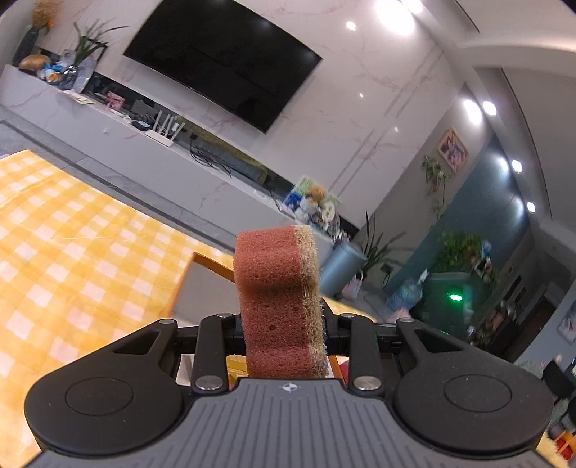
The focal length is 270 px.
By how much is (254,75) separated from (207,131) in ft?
1.635

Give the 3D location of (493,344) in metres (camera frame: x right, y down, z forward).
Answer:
(3.924, 2.006, 3.819)

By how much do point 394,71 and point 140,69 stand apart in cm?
189.3

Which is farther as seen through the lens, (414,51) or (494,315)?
(494,315)

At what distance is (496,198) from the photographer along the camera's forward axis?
2.578 metres

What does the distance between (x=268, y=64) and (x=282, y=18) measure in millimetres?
421

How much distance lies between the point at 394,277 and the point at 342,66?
2.108m

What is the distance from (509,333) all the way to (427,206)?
4.065 meters

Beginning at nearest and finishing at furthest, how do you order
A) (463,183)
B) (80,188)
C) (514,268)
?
(80,188), (463,183), (514,268)

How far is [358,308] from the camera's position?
2102 millimetres

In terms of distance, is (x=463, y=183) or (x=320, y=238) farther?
(x=463, y=183)

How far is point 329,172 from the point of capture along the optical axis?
2019mm

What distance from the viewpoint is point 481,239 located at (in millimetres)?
2814

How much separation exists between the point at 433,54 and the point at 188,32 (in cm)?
197.3

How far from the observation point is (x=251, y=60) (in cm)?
143.1

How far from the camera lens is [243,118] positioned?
1.608 meters

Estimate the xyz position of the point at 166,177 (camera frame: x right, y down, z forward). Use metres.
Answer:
(-0.765, -0.395, 1.517)

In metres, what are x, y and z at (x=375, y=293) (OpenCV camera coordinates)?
(0.908, 0.561, 2.743)

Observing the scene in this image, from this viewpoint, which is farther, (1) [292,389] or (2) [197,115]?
(2) [197,115]

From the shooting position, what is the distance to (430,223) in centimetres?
249.4

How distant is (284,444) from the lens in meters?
0.043

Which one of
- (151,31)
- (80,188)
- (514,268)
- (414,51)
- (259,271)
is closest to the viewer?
(259,271)

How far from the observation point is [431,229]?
252.9 cm
